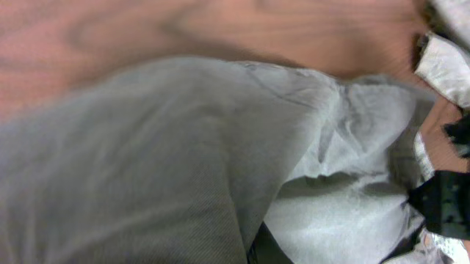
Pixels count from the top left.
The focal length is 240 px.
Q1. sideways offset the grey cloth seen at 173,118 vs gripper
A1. My estimate is 6.2cm to the left.

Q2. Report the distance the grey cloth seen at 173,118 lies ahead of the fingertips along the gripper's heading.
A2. Something like 14.7cm.

